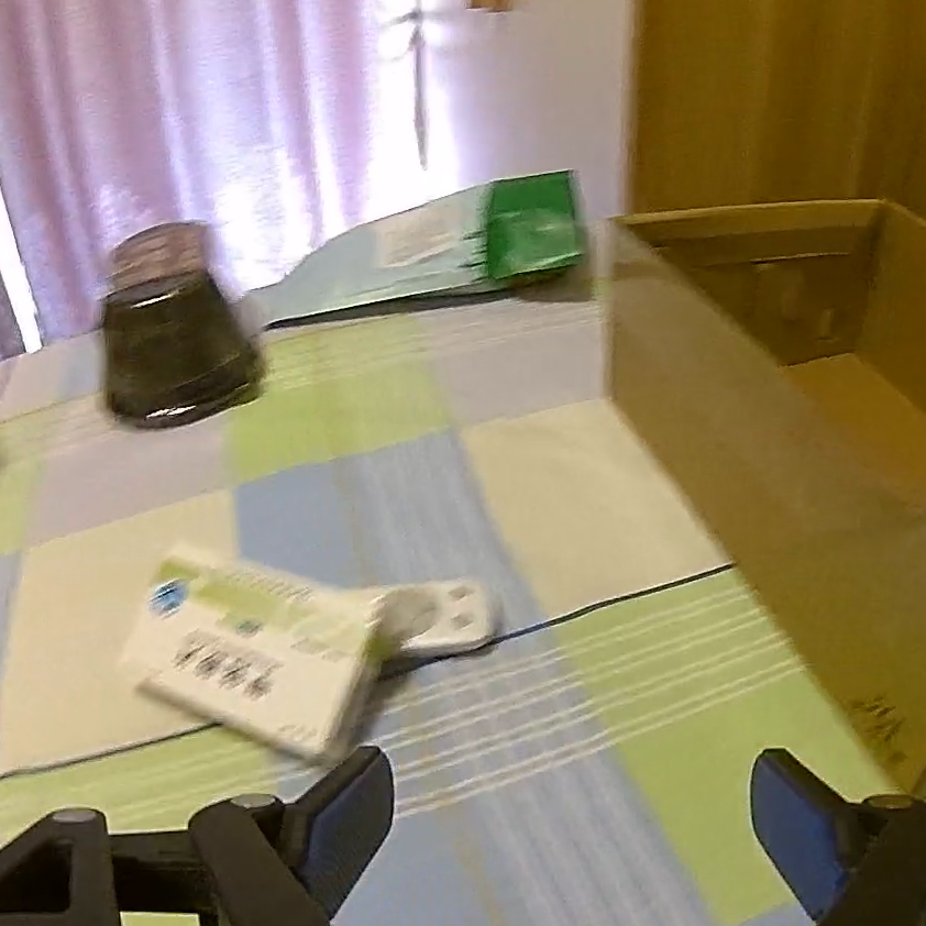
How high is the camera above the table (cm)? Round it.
30 centimeters
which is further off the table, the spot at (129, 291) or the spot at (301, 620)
The spot at (129, 291)
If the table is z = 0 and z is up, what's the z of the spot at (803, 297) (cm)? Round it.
6 centimeters
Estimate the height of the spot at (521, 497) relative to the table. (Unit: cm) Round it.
0 centimeters
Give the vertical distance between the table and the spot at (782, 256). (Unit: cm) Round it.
9 centimeters
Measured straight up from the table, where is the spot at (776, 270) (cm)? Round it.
8 centimeters
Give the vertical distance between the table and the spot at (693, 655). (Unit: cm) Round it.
0 centimeters
